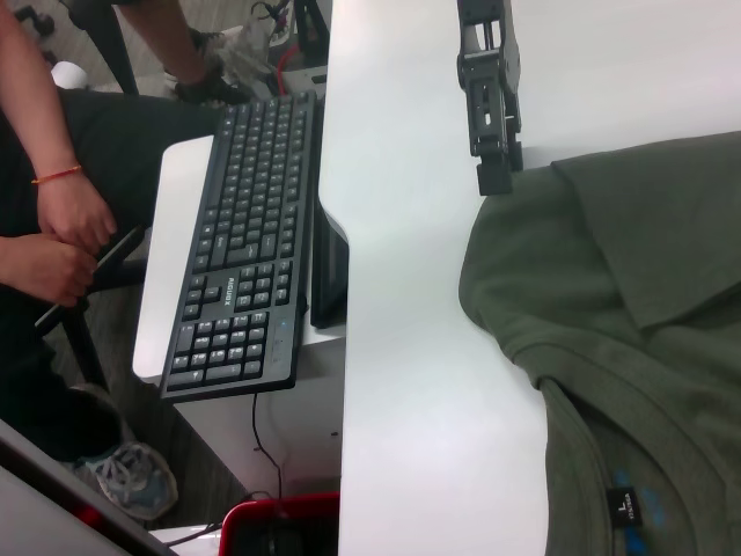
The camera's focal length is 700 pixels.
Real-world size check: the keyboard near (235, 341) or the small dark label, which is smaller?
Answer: The small dark label
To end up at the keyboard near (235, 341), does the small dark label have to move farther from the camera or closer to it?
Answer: Farther
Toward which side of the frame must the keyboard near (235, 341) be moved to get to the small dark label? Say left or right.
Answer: Right
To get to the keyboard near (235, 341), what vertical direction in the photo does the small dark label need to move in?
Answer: Up
